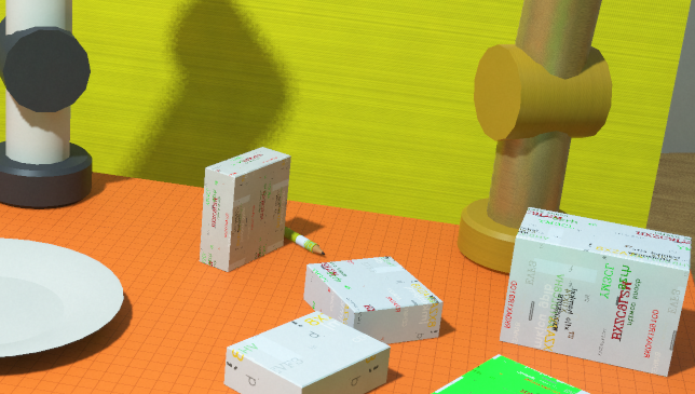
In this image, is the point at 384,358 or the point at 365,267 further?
the point at 365,267

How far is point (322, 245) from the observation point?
41.52 inches

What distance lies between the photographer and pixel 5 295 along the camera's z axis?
0.90 meters

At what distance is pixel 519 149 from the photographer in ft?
3.34

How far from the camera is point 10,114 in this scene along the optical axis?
41.74 inches

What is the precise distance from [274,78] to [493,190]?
0.48m

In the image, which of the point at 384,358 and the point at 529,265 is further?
the point at 529,265

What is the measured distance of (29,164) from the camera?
3.493ft

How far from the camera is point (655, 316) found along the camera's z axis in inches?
34.75

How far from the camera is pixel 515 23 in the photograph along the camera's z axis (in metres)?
1.41

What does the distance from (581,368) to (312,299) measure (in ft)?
0.66

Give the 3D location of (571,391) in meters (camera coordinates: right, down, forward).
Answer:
(0.143, 0.124, 0.809)

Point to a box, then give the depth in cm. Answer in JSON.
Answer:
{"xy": [596, 290], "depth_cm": 88.8}

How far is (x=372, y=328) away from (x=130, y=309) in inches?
6.97

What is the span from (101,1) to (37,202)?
466 mm

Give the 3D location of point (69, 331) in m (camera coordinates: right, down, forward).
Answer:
(-0.186, 0.090, 0.839)

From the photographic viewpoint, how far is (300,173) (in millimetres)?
1500
